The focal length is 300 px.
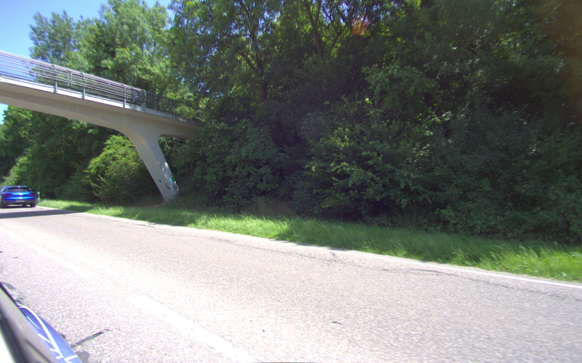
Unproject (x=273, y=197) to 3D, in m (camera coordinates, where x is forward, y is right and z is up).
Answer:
(15.25, -0.64, -0.86)

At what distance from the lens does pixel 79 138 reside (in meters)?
30.8

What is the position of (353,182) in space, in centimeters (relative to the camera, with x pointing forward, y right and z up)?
(1031, 228, -7)

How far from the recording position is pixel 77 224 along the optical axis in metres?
12.5

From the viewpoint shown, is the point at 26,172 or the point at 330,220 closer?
the point at 330,220

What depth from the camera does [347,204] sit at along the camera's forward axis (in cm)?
1007

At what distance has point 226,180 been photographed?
54.7ft

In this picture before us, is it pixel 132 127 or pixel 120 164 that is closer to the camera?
pixel 132 127

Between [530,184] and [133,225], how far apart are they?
43.0ft

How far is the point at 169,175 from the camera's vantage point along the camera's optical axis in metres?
20.7

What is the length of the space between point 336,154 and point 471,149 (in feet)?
13.2

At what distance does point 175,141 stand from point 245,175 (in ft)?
42.6

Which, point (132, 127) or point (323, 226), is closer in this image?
point (323, 226)

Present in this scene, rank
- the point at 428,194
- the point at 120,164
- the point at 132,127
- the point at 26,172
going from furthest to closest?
the point at 26,172, the point at 120,164, the point at 132,127, the point at 428,194

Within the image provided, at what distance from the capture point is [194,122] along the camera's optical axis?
21.0 meters

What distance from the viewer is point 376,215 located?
11.7 metres

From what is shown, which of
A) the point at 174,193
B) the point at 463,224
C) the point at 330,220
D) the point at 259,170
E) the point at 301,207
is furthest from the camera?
the point at 174,193

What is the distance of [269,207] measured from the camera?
14437 mm

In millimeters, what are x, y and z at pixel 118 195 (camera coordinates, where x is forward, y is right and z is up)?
(22831, -12686, -1085)

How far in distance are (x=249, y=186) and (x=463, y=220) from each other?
30.1ft

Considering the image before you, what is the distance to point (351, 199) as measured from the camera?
1062 cm

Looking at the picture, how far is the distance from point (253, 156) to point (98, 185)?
18.0 meters

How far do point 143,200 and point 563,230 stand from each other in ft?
75.9
